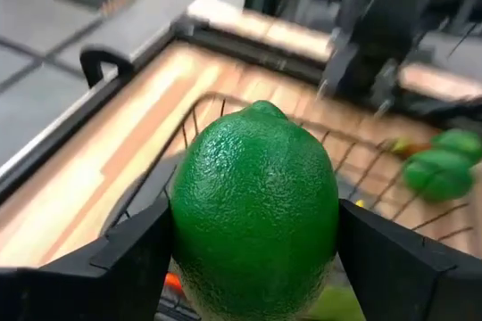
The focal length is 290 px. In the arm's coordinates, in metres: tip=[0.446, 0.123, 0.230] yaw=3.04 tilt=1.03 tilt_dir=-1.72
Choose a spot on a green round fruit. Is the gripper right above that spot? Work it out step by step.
Green round fruit: pixel (253, 205)
Spot straight below the gripper: (259, 213)
Offset right in the image ≈ -0.007 m
Offset up in the image ≈ -0.012 m, after correcting for the viewing angle (in raw pixels, the point is above the landing spot)
Image right, in the arm's axes = (cos(yaw), sin(yaw)) = (cos(3.04), sin(3.04)) = (-0.995, 0.101)
Image up, in the arm's axes = (-sin(yaw), cos(yaw)) = (-0.101, -0.995)
Move = offset right * image right + offset up * image up = -0.007 * (-0.995, 0.101) + (-0.012) * (-0.101, -0.995) = (0.008, 0.011) m
Target = tip + move = (0.446, 0.123) + (0.008, 0.011) = (0.454, 0.134) m
Distance to move = sqrt(0.008^2 + 0.011^2) = 0.014 m
Lined up (within 0.02 m)? 0.014 < 0.02, so yes
